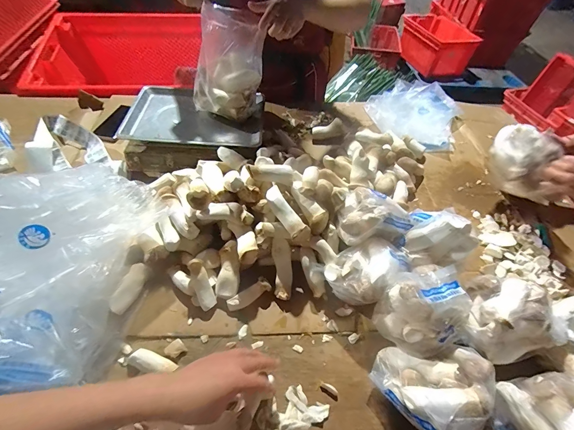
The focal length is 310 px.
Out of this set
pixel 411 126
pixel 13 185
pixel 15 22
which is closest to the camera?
pixel 13 185

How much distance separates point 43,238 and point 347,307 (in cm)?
51.4

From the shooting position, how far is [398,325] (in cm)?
48.5

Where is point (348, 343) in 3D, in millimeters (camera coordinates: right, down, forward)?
(112, 235, 563)

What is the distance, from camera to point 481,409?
405 millimetres

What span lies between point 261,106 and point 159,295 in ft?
1.875

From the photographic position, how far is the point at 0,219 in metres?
0.412

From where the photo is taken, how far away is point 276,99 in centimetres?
103.9

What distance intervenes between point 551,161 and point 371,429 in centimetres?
63.3

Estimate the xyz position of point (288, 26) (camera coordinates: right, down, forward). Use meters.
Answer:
(0.004, -0.410, 0.672)

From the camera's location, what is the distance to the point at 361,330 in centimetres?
57.6

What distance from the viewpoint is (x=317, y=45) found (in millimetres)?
959

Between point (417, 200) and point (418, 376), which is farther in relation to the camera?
point (417, 200)

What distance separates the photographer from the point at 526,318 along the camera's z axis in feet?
1.627

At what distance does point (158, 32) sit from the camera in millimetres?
1264

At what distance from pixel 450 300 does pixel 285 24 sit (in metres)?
0.629

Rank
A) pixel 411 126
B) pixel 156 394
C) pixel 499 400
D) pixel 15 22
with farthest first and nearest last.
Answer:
pixel 15 22, pixel 411 126, pixel 499 400, pixel 156 394

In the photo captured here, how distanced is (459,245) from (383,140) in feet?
1.153

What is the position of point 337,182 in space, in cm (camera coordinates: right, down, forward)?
(11.7, -7.5, 71.3)

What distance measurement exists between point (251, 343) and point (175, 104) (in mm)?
667

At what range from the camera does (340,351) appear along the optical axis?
1.812ft

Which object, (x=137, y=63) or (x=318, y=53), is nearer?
(x=318, y=53)

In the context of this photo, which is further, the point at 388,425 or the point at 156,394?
the point at 388,425
